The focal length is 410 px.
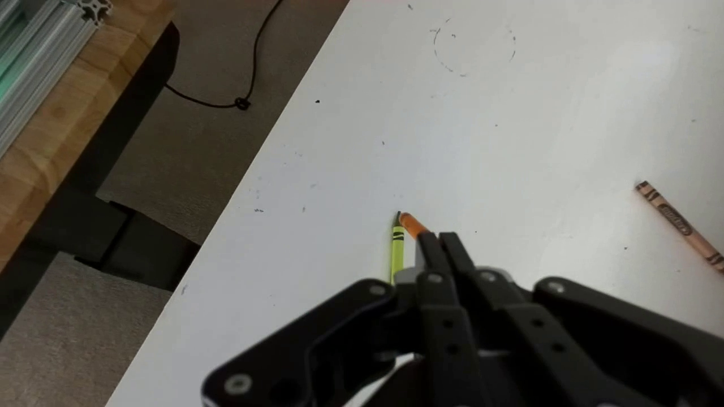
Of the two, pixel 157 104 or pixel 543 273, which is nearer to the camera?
pixel 543 273

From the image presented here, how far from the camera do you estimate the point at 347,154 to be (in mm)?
346

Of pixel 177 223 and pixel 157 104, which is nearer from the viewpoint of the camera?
pixel 177 223

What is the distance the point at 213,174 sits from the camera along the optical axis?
4.112ft

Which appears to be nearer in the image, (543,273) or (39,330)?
(543,273)

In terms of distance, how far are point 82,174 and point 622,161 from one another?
58.5 centimetres

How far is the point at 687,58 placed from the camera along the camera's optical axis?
347 mm

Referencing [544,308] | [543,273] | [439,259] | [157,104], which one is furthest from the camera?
[157,104]

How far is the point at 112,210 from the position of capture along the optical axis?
0.595 m

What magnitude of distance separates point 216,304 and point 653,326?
0.936 ft

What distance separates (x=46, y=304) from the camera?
119.3 cm

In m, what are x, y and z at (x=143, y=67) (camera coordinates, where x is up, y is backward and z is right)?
(0.184, -0.548, -0.291)

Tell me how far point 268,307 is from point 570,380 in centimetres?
26.1

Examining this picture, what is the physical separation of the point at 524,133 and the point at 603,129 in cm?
6.2

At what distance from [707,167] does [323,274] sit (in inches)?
11.97

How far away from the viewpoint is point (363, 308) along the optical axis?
0.108 metres

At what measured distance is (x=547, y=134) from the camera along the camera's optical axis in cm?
33.6

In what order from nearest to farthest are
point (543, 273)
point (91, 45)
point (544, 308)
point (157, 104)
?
point (544, 308) → point (543, 273) → point (91, 45) → point (157, 104)

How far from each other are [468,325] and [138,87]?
58.7cm

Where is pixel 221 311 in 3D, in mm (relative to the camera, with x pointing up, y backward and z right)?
(-79, -314, -109)

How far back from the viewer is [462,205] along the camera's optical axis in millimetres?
324

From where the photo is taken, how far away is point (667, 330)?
0.102 metres

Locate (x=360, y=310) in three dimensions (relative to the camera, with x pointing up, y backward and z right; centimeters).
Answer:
(-2.7, -10.8, -0.1)
